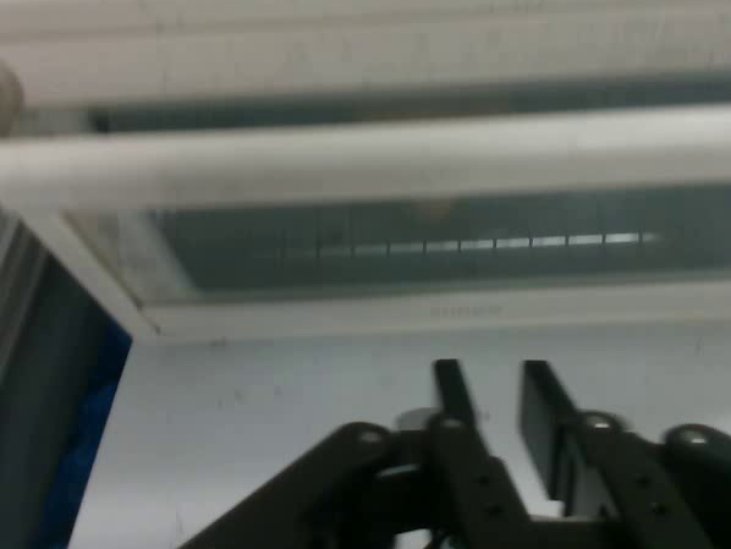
- From where this photo was taken, how far away is the pale handle bar located at (384, 163), in inches? A rough figure will do.
- 9 in.
- So how far is the pale handle bar located at (384, 163) from the point at (175, 383), in inches? A rough figure will do.
- 13 in.
- Checking: how far is the point at (614, 408) from my camera right now, in inches? A rough figure will do.
- 19 in.
- So how far away from us is the point at (175, 383) in this picture, in inches? A rough figure will do.
- 20 in.
- Does the point at (301, 268) lie farther from the camera than the point at (326, 65)? Yes or no?
- Yes.
- Figure out whether the point at (219, 423) or the point at (108, 190) is nearer the camera.
- The point at (108, 190).
- Guess how far the point at (566, 287) is from the lens. (in inches) A rough figure will do.
- 19 in.
- Estimate how far the point at (301, 268) lies from the point at (614, 408) in the physical scene. (in inches) A rough figure will do.
- 9 in.
